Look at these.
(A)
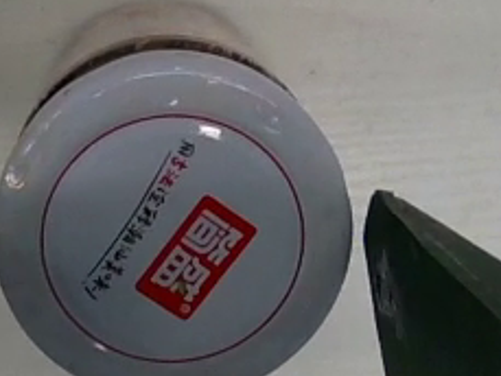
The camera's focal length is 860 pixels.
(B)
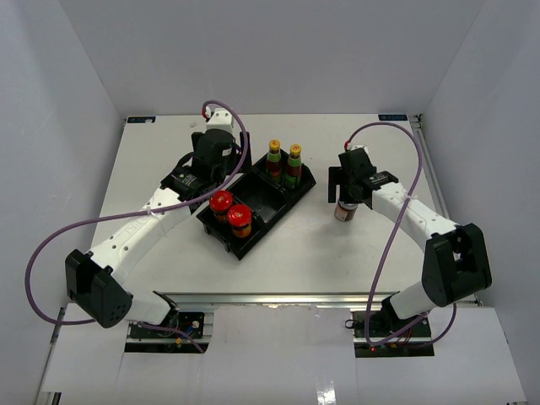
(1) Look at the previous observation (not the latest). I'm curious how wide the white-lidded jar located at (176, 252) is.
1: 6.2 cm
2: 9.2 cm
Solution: 1: 6.2 cm
